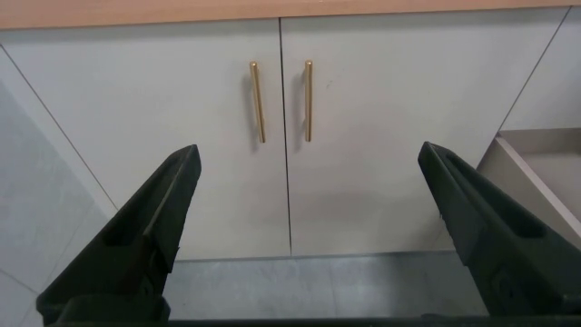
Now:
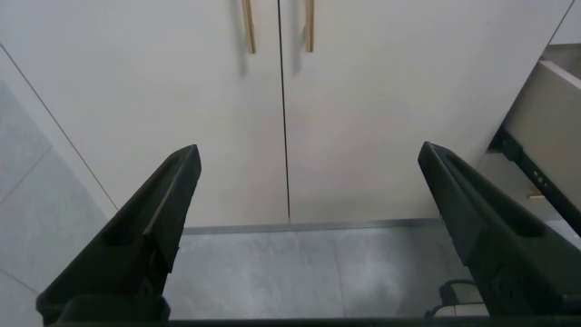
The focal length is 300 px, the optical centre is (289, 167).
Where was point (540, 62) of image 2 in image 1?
[496, 138]
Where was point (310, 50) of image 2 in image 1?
[309, 139]
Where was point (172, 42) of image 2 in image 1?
[198, 131]
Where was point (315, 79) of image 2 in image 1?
[313, 154]
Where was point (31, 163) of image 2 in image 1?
[80, 219]
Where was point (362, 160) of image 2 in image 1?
[353, 209]
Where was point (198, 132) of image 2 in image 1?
[216, 191]
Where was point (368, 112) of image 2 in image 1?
[357, 176]
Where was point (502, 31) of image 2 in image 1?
[463, 121]
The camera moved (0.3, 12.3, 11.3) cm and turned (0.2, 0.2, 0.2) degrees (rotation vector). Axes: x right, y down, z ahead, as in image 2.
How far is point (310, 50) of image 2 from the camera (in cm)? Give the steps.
In image 1: (309, 139)
Lens distortion: small
Without the rotation = (309, 139) rotated by (-0.2, -0.2, -0.2) degrees = (308, 140)
Shift in y = 140 - 50 = 90 px
Pixels from centre = 140 - 167 = -27 px
Depth = (focal length · move down - pixels from centre · move ahead) / shift = (300 · 12.3 - (-27) · 11.3) / 90 = (3690 - (-305.1)) / 90 = 3995.1 / 90 = 44.4 cm
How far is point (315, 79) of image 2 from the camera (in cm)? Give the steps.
In image 1: (313, 154)
Lens distortion: small
Without the rotation = (313, 154) rotated by (-0.2, -0.2, -0.2) degrees = (312, 155)
Shift in y = 155 - 79 = 76 px
Pixels from centre = 155 - 167 = -12 px
Depth = (focal length · move down - pixels from centre · move ahead) / shift = (300 · 12.3 - (-12) · 11.3) / 76 = (3690 - (-135.6)) / 76 = 3825.6 / 76 = 50.3 cm
